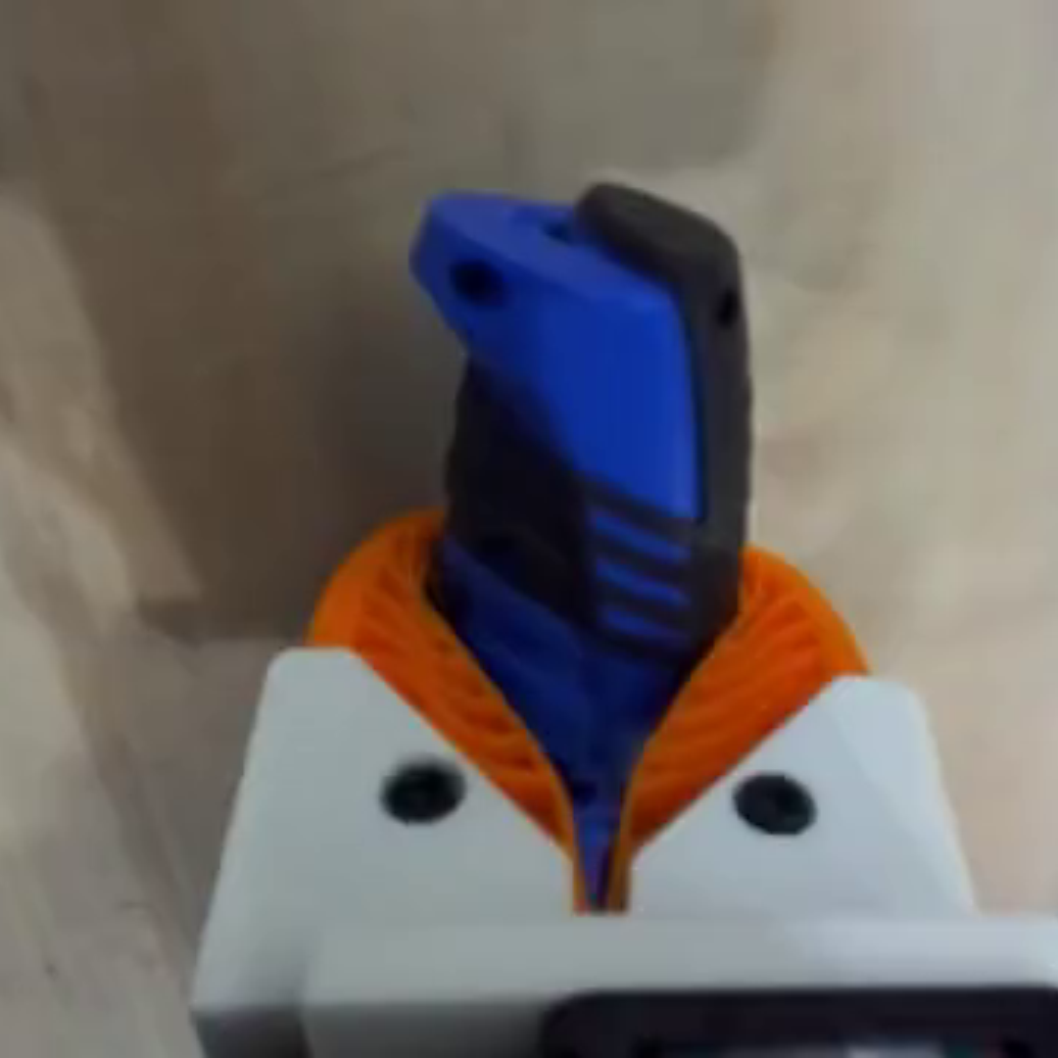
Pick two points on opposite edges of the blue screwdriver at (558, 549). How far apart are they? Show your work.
Real span: about 4.8 cm
Edge pixels: (437, 557), (742, 538)
Span in the image = sqrt((742 - 437)^2 + (557 - 538)^2) = 306 px
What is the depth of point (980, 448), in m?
0.248
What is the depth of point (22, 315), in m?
0.167
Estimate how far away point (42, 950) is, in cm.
21.9
